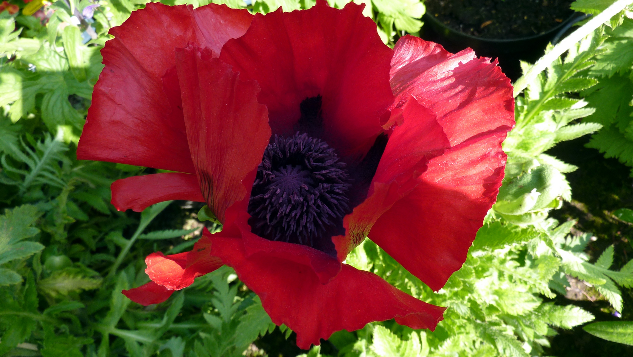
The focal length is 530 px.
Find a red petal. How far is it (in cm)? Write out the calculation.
Pixel: (321, 298)
Edge pixels: (212, 253), (435, 325)
Apparent size = sqrt((435 - 212)^2 + (325 - 253)^2) = 234 px
Actual size ≈ 6.3 cm
Depth = focal length * actual size / apparent size = 530 * 6.3 / 234 = 14.3 cm
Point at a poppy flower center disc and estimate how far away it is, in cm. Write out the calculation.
Pixel: (299, 186)
Edge pixels: (291, 242), (315, 97)
Apparent size = sqrt((315 - 291)^2 + (242 - 97)^2) = 147 px
Actual size ≈ 4.8 cm
Depth = focal length * actual size / apparent size = 530 * 4.8 / 147 = 17.3 cm
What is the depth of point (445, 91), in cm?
16.8
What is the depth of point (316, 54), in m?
0.167
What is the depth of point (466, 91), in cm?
16.5
